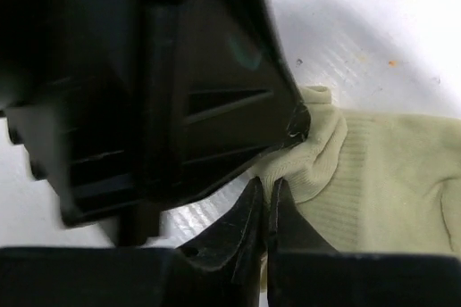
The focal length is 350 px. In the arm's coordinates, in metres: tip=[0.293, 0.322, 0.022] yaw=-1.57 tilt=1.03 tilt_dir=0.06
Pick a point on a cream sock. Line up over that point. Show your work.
Cream sock: at (408, 184)
Going straight down, the gripper lands at: (273, 188)
Error right in the picture: about 0.059 m
Error up in the picture: about 0.002 m
Picture right, in the arm's axes = (cos(yaw), sin(yaw)) = (cos(-1.57), sin(-1.57)) = (0.001, -1.000)
Picture up, in the arm's axes = (-sin(yaw), cos(yaw)) = (1.000, 0.001)
Move = error right * picture right + error up * picture up = 0.059 * (0.001, -1.000) + 0.002 * (1.000, 0.001) = (0.002, -0.059) m
Target = tip + move = (0.293, 0.322) + (0.002, -0.059) = (0.295, 0.263) m
Length of the move = sqrt(0.002^2 + (-0.059)^2) = 0.059 m
Already lined up (within 0.02 m)? 0.059 >= 0.02, so no
